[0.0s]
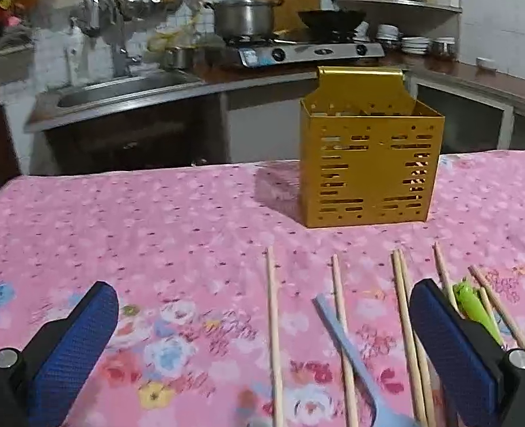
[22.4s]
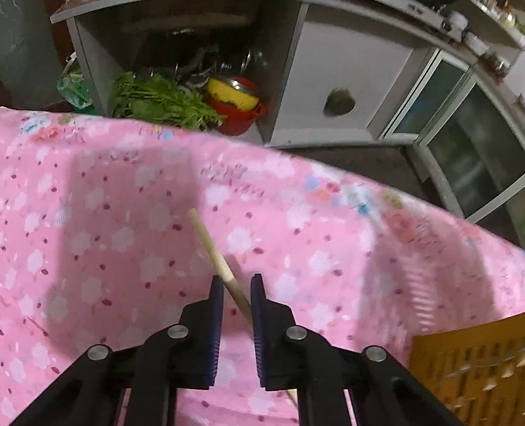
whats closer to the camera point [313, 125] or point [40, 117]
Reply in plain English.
I'd say point [40, 117].

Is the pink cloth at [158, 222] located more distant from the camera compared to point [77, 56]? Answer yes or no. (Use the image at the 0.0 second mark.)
No

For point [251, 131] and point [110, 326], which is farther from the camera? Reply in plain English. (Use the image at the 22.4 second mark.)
The more distant is point [251, 131].

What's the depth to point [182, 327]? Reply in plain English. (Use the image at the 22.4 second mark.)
That's 7.6 cm.

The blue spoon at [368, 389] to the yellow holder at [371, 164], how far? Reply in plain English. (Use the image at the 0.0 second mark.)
About 22.9 cm.

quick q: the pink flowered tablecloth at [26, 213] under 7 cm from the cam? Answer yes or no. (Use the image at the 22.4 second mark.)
No

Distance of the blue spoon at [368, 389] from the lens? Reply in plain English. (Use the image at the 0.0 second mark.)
It's 21.7 cm away.

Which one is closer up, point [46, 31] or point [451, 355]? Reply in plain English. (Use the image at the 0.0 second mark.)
Point [451, 355] is closest.

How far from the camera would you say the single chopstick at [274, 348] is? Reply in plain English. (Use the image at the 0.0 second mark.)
It's about 25.7 cm away.

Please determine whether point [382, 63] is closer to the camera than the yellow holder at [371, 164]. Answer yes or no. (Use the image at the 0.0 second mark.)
No

